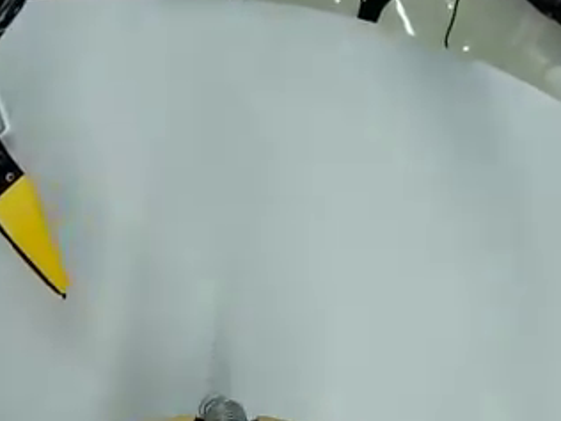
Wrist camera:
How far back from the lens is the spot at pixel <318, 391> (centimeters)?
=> It's roughly 19.3 cm from the lens.
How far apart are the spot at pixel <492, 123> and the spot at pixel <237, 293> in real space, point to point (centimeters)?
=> About 32.4 cm.
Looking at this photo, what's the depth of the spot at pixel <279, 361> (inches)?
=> Looks like 7.7 in.
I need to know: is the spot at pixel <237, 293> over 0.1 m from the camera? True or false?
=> true
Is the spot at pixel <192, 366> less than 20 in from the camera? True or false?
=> true
